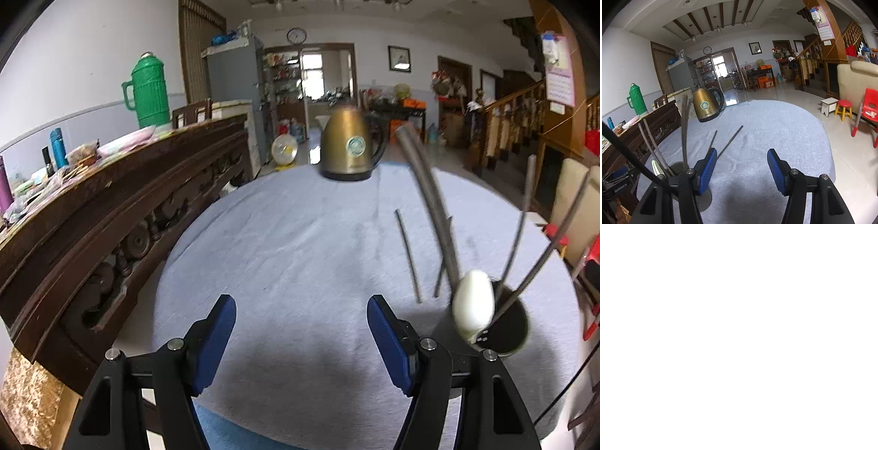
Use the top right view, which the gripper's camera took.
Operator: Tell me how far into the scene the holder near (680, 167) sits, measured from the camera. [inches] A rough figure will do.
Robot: About 7 inches.
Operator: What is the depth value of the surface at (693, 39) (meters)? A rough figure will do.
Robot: The depth is 2.41 meters.
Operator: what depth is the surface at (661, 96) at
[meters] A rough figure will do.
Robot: 1.25 meters from the camera.
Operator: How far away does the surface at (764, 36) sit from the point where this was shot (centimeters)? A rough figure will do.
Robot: Estimated at 389 centimeters.
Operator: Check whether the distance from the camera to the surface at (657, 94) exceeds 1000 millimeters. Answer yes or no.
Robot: yes
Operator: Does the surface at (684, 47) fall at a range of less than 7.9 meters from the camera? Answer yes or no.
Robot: yes
